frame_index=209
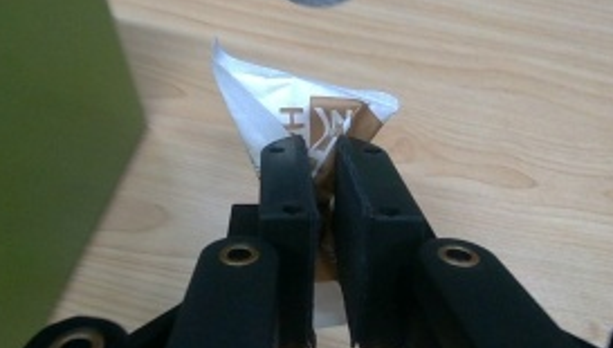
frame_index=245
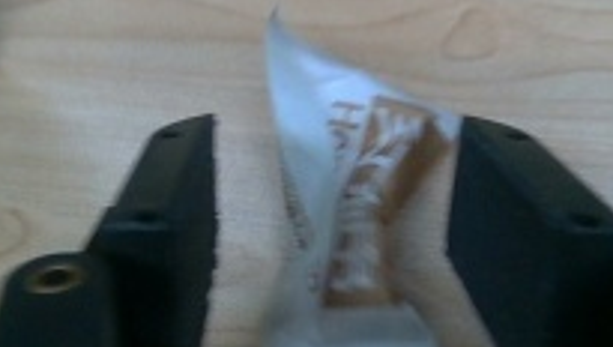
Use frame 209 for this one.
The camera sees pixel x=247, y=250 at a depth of 0.073 m.
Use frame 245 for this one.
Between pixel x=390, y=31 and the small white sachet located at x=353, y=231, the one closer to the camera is the small white sachet located at x=353, y=231.
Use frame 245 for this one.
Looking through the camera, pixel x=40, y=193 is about 0.141 m away.
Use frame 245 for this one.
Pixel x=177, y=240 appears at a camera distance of 0.075 m.
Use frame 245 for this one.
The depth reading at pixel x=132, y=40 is 0.156 m.
